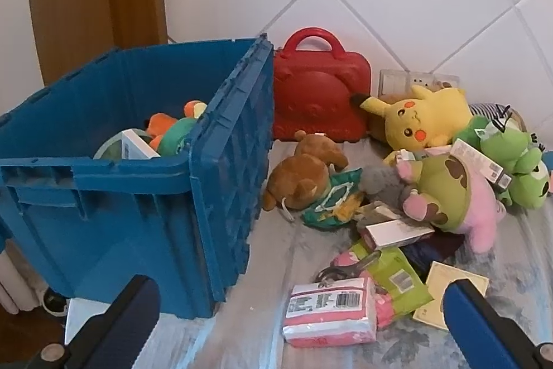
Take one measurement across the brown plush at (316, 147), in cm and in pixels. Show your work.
Physical span ≈ 11.7 cm
Endpoints: (296, 140), (347, 159)
Span in the image = √((347 − 296)² + (159 − 140)²) = 54 px
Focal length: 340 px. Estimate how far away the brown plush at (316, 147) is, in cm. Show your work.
Depth = focal length × physical span / span in the image = 340 × 11.7 / 54 = 73.7 cm
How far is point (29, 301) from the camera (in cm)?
114.6
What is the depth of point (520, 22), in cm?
81.7
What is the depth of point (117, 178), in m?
0.287
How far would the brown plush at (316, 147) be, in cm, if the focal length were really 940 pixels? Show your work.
Depth = focal length × physical span / span in the image = 940 × 11.7 / 54 = 203.7 cm
